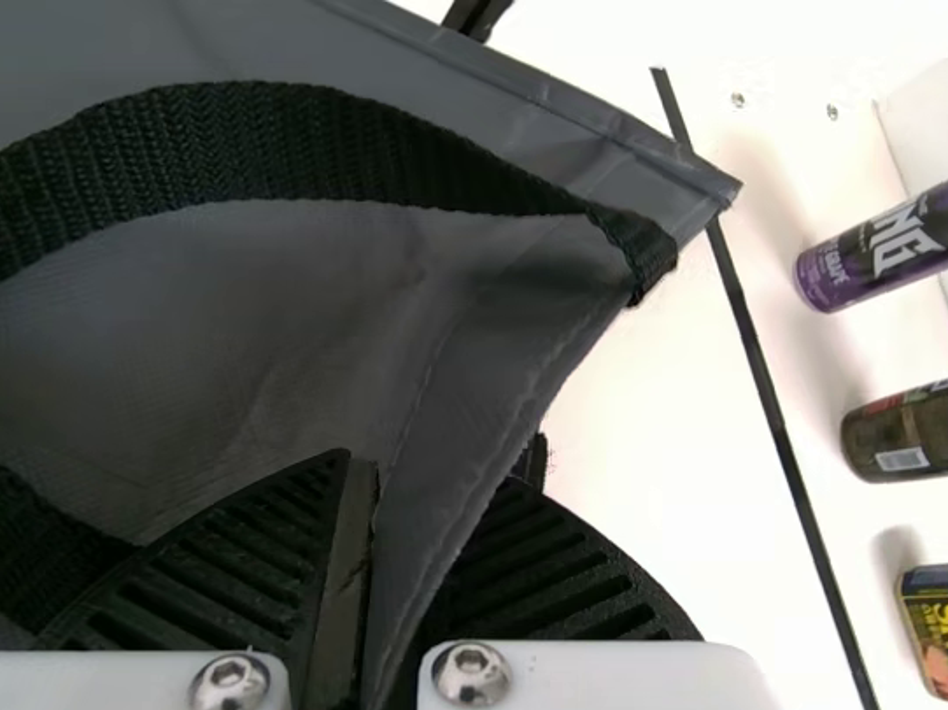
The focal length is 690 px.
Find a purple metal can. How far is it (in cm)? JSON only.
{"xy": [898, 235], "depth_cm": 48.1}
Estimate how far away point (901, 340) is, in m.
0.594
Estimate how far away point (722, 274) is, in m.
0.508
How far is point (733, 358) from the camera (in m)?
0.489
